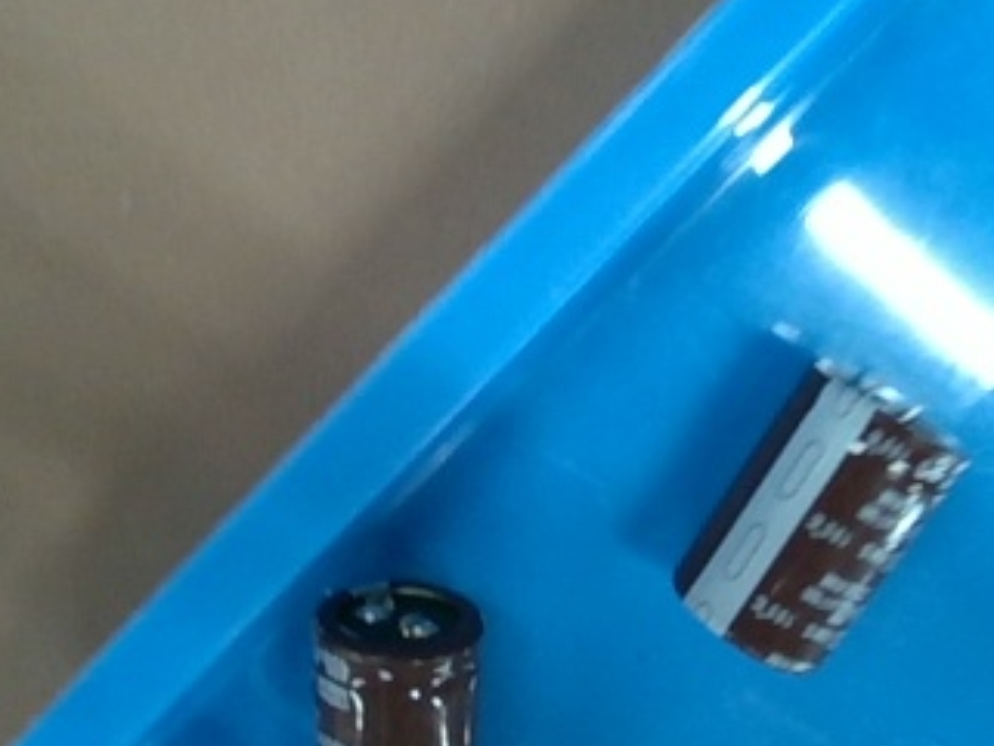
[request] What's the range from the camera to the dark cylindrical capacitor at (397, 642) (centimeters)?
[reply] ~20.3 centimeters
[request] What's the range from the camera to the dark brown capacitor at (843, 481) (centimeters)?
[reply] ~18.9 centimeters
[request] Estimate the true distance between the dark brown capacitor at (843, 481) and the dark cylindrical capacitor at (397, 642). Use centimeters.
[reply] ~7.8 centimeters
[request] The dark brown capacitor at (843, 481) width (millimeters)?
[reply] ~28 millimeters
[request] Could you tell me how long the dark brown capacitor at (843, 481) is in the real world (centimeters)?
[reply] ~4.7 centimeters
